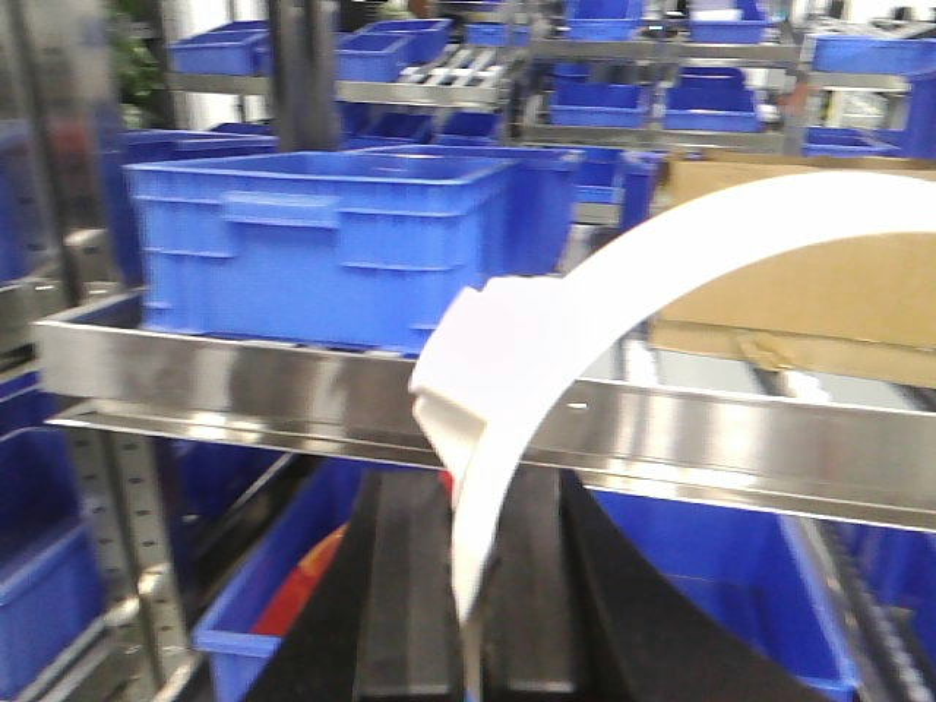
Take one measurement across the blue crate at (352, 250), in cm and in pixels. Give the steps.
True size ~ 32.3 cm
Edge pixels: (143, 240), (482, 257)
Apparent size = sqrt((482 - 143)**2 + (257 - 240)**2) = 339 px
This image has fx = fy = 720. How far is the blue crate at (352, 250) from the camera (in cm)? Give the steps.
Depth = focal length * true size / apparent size = 720 * 32.3 / 339 = 68.6 cm
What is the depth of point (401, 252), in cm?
64.1
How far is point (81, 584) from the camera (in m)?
0.946
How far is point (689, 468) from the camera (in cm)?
60.6
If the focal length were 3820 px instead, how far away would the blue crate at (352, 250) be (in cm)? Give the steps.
Depth = focal length * true size / apparent size = 3820 * 32.3 / 339 = 364.0 cm
